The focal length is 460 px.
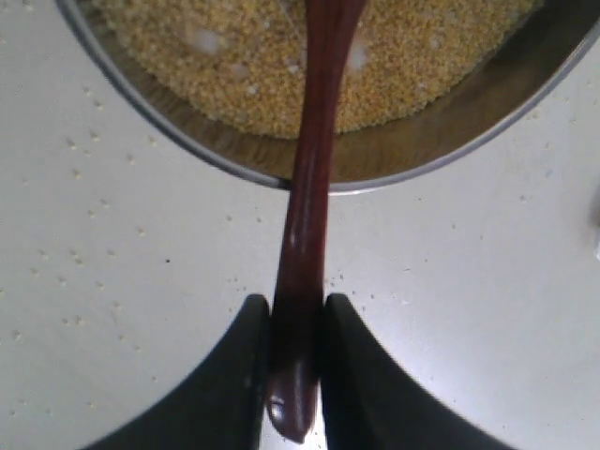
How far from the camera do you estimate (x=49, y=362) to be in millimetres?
199

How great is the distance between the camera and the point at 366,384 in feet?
0.252

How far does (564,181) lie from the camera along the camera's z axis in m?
0.256

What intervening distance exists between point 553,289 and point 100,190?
0.295 m

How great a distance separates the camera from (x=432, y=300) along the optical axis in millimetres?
274

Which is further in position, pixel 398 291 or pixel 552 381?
pixel 552 381

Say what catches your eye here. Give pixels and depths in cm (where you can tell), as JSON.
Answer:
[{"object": "steel bowl", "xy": [450, 123]}, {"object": "wooden spoon", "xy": [305, 187], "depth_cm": 10.6}]

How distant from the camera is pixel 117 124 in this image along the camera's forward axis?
0.153 m

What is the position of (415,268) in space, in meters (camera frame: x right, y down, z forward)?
(0.064, 0.034, 0.252)

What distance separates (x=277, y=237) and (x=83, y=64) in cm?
10.2

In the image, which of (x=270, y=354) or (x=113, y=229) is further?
(x=113, y=229)

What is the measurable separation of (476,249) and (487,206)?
3.0 cm

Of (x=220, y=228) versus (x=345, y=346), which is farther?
(x=220, y=228)

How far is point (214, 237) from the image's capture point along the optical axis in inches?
7.59

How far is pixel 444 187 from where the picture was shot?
0.738 ft

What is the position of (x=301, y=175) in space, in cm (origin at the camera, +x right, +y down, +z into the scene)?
(0.1, -0.7, 10.6)

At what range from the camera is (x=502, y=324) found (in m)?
0.321
